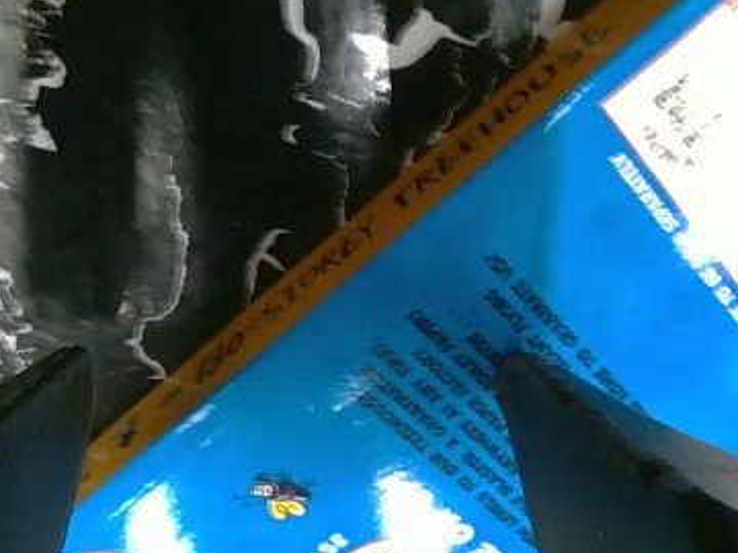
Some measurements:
Q1. i need the depth for pixel <556, 259>
A1. 5.5 inches

Q2. Does the gap between the lens and pixel <628, 236> exceed 7.8 inches?
A2. no

Q3. What's the distance to pixel <85, 5> from the camera position?
A3. 5.1 inches

Q4. 10 inches — is pixel <5, 326> closer than that to the camera?
A4. yes

Q5. How far from the camera would you say pixel <495, 533> is?
A5. 6.8 inches

Q6. Distance from camera to pixel <386, 35>: does it exceed 10 inches?
A6. no

Q7. If I'm looking through this camera, how far away is pixel <628, 424>?
A7. 4.1 inches

Q8. Could you work out the distance between pixel <495, 533> and pixel <628, 236>?
A8. 2.8 inches

